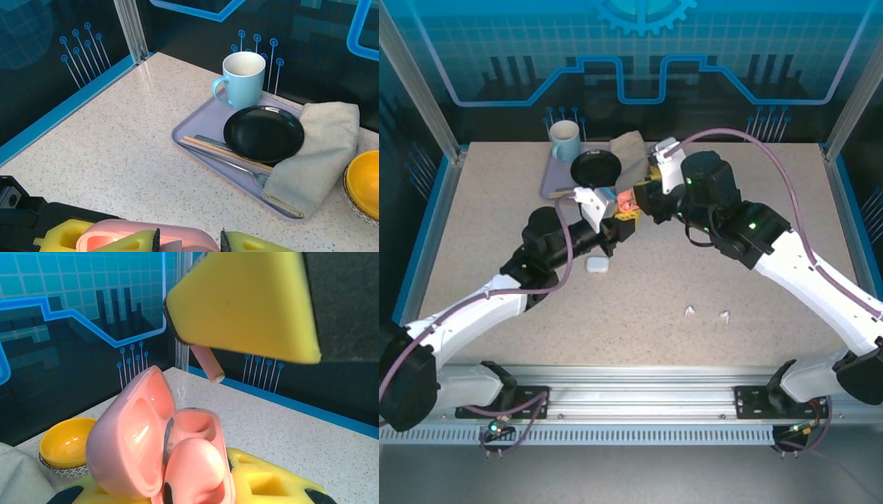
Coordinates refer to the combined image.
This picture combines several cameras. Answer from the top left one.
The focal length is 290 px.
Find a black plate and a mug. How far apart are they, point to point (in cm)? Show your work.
Black plate: pixel (264, 133), depth ~ 56.1 cm
Mug: pixel (244, 78), depth ~ 54.5 cm
Offset across the image ~ 11.0 cm
Depth offset = 56.1 - 54.5 = 1.6 cm
Straight-line distance = sqrt(offset across the image**2 + depth offset**2) = sqrt(11.0**2 + 1.6**2) = 11.1 cm
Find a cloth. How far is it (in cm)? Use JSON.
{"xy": [315, 154], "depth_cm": 49.0}
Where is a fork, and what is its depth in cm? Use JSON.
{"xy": [245, 168], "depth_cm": 52.0}
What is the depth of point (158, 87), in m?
0.723
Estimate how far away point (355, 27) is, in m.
0.460
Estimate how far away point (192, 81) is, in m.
0.722
